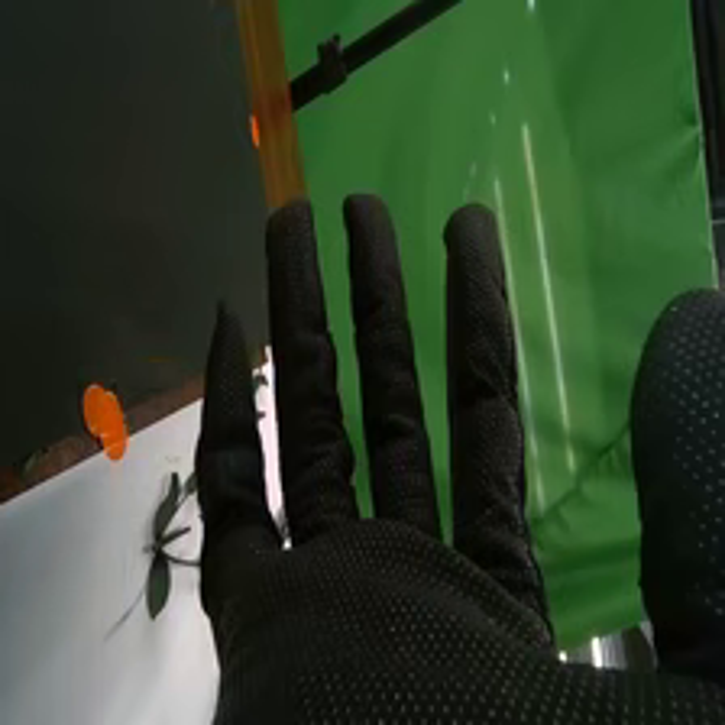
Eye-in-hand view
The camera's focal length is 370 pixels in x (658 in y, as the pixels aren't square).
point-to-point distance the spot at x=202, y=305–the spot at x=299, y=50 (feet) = 3.9
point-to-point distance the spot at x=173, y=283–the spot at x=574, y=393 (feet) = 4.3
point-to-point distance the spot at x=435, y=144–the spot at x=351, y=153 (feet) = 1.0
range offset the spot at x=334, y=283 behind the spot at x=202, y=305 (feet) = 3.6
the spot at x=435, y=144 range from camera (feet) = 4.2
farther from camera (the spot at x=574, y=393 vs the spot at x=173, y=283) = spot at x=574, y=393
